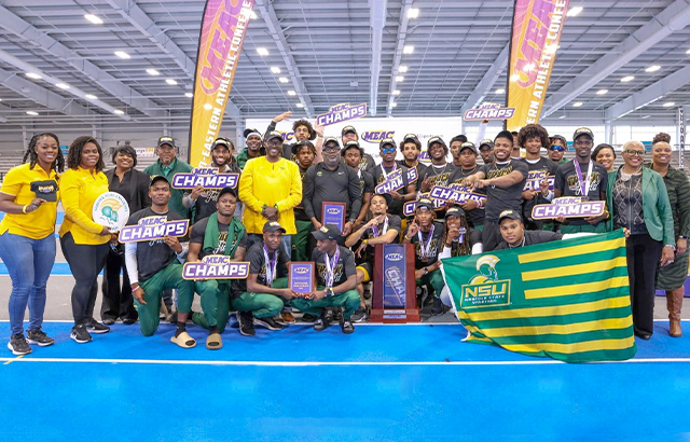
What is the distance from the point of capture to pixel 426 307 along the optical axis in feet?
19.4

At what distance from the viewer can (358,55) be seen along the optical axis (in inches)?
664

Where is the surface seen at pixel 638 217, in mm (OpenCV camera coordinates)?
(2868, -37, 4426)

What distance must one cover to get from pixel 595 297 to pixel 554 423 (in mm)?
1428

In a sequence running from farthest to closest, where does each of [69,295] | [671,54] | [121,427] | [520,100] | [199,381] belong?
[671,54]
[520,100]
[69,295]
[199,381]
[121,427]

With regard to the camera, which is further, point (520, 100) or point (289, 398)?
point (520, 100)

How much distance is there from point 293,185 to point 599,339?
11.1ft

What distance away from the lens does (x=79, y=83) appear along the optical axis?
20438mm

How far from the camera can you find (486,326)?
438cm

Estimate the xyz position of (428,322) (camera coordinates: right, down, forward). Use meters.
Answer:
(0.96, 1.17, 5.21)

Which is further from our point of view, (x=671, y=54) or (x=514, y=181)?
(x=671, y=54)

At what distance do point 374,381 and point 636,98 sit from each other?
25.1 meters

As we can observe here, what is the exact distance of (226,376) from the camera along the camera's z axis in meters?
3.68

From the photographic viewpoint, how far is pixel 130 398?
3.30m

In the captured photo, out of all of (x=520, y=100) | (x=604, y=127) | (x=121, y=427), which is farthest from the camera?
(x=604, y=127)

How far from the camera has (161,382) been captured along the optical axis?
3574 mm

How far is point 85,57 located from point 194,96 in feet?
37.5

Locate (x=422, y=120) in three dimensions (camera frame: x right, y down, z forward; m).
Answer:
(2.92, -3.82, 17.17)

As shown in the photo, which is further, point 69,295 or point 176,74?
point 176,74

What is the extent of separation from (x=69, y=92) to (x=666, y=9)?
915 inches

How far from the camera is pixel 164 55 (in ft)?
54.5

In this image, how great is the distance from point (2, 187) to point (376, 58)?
12616mm

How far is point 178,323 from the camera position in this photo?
4.61m
